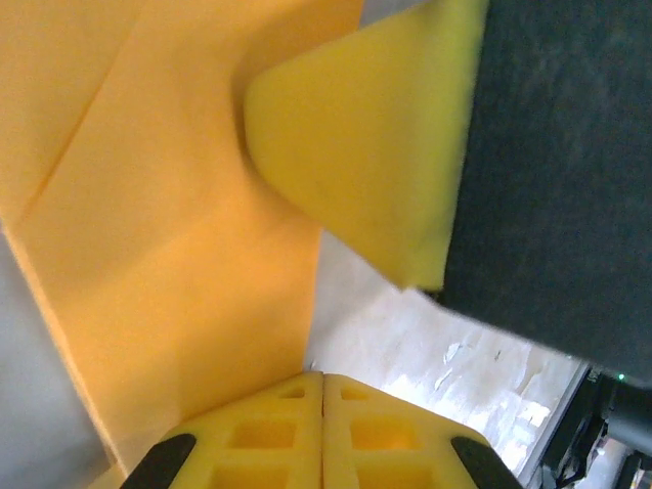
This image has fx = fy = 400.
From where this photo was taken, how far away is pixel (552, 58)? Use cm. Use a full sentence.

By my estimate, pixel (552, 58) is 3.6 centimetres from the camera.

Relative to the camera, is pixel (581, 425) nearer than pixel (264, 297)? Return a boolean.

False

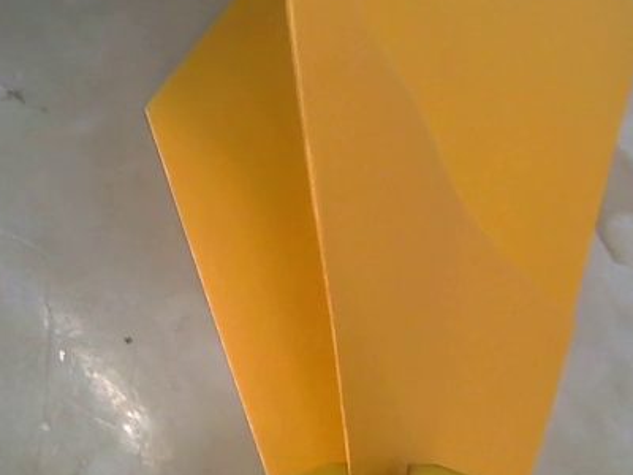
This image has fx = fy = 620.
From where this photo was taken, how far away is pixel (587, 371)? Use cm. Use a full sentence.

By my estimate, pixel (587, 371) is 12.5 centimetres from the camera.

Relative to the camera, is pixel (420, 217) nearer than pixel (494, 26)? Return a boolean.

True

